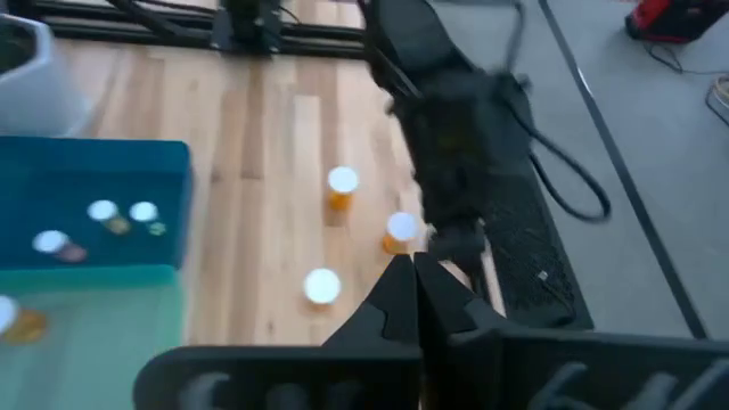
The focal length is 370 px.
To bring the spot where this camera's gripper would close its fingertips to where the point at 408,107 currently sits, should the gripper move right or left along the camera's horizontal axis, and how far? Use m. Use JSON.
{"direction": "right", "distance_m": 0.027}

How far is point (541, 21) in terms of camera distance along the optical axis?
2681mm

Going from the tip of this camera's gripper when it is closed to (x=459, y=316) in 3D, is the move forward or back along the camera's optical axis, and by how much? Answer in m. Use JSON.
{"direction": "back", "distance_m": 0.041}

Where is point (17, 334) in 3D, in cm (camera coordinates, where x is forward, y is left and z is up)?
(42.6, 40.7, -14.4)

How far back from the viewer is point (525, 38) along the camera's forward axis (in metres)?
2.524

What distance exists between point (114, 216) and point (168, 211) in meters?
0.081

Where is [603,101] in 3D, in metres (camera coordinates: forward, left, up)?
(2.310, -1.473, 0.677)

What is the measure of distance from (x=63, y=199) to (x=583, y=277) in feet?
5.825

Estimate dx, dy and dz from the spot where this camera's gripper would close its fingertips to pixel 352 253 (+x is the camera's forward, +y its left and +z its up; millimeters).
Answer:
(464, 36, -49)

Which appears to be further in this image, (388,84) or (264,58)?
(264,58)

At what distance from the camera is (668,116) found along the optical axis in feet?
7.662

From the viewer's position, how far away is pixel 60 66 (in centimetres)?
51.0

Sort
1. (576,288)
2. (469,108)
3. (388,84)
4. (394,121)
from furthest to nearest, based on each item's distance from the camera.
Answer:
(576,288), (394,121), (388,84), (469,108)

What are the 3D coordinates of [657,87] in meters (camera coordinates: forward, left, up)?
(2.487, -1.959, 0.831)

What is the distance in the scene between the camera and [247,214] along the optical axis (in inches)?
22.62

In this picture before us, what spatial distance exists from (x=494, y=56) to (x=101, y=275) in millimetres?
2459

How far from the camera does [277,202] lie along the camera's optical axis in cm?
59.3

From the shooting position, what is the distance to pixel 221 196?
581mm

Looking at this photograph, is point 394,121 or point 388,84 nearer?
point 388,84

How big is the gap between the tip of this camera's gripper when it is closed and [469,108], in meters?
0.233

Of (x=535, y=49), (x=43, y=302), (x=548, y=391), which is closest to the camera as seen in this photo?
(x=548, y=391)

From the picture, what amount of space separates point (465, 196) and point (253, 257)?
333mm

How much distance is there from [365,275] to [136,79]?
54.3 cm

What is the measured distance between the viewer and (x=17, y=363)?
0.435 metres

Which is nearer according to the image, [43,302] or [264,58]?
[43,302]

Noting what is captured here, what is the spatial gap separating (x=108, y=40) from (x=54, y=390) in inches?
23.74

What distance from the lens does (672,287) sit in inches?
65.27
